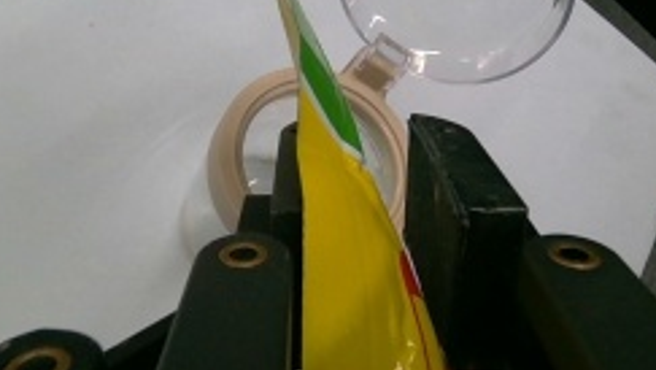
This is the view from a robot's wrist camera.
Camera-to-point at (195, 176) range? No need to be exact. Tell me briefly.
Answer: The camera is 293 mm from the point at (195, 176).
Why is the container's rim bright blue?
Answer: The container's rim isn't blue; it's a beige or pale peach colour.
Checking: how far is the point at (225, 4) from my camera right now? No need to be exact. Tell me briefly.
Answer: Somewhere near 332 mm.
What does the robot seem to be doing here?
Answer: It seems to be holding a packet over an open container, perhaps to put it in or pour from it.
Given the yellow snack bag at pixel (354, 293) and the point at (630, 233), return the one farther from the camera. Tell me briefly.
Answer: I think the point at (630, 233).
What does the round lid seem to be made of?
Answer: It seems to be made of clear plastic.
